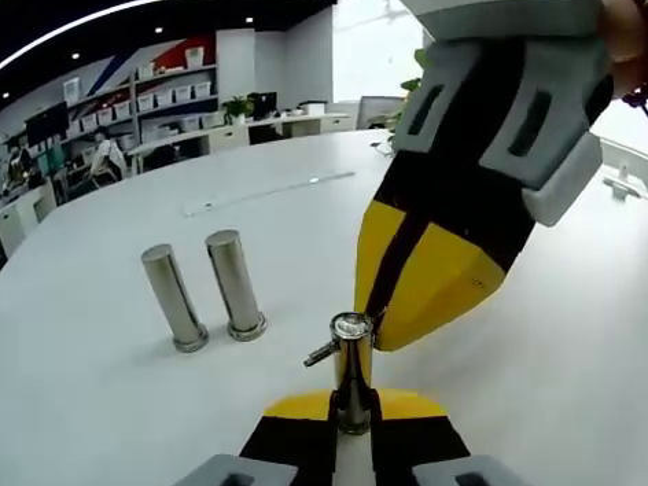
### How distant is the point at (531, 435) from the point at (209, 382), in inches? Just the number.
6.8

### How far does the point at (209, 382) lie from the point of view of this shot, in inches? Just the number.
5.5

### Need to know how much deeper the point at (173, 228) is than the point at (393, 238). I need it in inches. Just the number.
9.8

